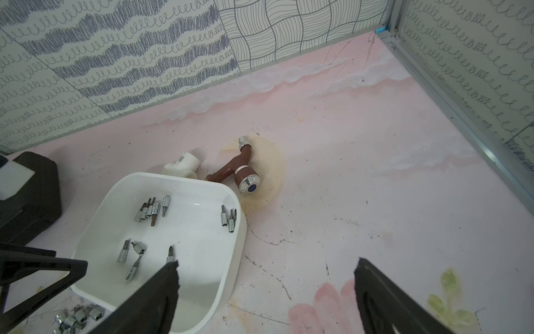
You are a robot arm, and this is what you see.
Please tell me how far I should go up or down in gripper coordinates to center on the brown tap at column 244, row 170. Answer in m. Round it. Down by 0.06 m
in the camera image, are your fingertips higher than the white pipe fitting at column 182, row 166 No
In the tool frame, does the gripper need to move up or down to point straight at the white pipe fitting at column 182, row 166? Down
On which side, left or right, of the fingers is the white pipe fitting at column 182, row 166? Left
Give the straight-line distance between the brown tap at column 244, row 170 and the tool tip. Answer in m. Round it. ~0.22 m
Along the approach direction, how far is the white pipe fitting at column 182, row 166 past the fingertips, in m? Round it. ~0.24 m
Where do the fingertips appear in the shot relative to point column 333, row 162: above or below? Below
